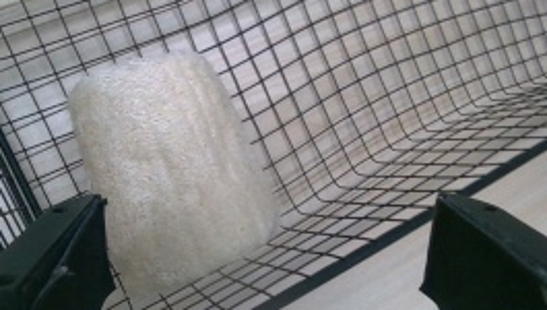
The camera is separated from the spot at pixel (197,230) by 5.5 inches.
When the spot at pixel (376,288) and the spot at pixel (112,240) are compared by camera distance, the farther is the spot at pixel (376,288).
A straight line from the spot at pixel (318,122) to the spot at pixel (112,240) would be 5.1 inches long.
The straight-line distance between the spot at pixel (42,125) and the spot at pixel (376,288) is 7.3 inches.
